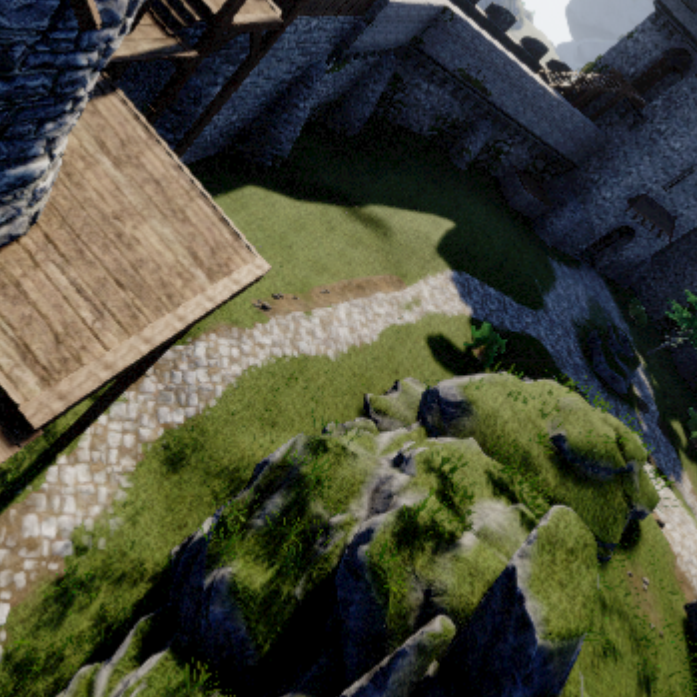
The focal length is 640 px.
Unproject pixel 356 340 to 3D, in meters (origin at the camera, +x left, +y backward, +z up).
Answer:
(-0.28, -21.89, 0.39)

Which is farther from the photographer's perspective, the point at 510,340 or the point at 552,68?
the point at 552,68

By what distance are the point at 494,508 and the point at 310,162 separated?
69.1 feet

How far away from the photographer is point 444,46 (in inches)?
1239

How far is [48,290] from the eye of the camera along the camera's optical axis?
327 inches

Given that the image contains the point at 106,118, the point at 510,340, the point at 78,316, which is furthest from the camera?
the point at 510,340

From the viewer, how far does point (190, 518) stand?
48.2 feet

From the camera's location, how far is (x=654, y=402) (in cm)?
3856

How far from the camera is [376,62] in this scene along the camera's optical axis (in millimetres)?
31390

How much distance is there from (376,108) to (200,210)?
26760 mm

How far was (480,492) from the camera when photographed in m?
13.9

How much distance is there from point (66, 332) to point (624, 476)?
50.8 feet

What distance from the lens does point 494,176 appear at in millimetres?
41515

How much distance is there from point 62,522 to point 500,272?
83.2ft

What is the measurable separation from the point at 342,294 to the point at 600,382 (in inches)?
682

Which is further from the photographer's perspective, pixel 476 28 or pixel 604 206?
pixel 604 206

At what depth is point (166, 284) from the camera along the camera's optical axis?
969 cm

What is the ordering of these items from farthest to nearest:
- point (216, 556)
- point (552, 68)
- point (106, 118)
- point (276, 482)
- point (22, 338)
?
point (552, 68)
point (276, 482)
point (216, 556)
point (106, 118)
point (22, 338)

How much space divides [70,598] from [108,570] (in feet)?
3.00

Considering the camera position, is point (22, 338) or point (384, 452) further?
point (384, 452)

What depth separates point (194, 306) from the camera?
32.2 ft

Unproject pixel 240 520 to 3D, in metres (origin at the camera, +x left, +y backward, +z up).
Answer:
(1.99, -12.65, -3.07)

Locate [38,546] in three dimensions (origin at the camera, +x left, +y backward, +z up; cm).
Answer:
(561, -1254, -346)
